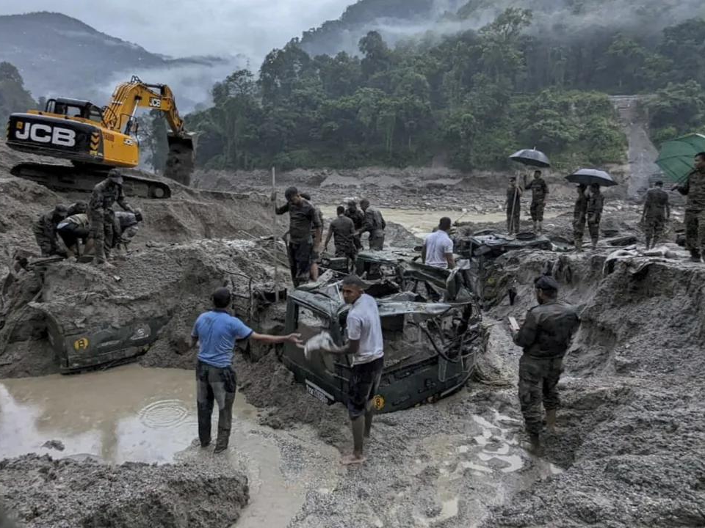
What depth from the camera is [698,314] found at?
5.79m

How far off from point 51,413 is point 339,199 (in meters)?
36.4

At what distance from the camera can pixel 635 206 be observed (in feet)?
107

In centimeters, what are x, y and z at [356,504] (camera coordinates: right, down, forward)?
(3, 191, 424)

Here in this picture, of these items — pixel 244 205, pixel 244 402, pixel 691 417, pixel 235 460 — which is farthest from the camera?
pixel 244 205

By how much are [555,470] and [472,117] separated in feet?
143

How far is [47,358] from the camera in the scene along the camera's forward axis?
677 centimetres

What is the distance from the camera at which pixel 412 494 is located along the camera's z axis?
4.42 meters

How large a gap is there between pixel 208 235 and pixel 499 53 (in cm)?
4307

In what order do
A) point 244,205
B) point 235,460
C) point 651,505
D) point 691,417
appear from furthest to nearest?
point 244,205 → point 235,460 → point 691,417 → point 651,505

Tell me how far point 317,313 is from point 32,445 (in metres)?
3.14

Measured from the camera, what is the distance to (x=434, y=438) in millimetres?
5333

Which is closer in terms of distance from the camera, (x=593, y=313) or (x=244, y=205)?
(x=593, y=313)

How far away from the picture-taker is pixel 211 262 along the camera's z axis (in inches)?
311

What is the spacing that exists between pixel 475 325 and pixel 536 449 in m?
1.62

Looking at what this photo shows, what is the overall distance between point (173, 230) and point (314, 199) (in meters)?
28.2

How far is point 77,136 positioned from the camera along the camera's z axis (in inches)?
455

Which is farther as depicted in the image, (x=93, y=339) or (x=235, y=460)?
(x=93, y=339)

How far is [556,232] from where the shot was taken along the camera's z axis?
16.7 meters

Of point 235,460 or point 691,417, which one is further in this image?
point 235,460

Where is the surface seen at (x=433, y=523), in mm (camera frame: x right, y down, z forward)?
(607, 1962, 4084)

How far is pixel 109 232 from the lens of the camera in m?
8.13

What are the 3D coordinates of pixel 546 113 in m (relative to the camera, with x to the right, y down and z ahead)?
(15.87, -12.41, 44.97)
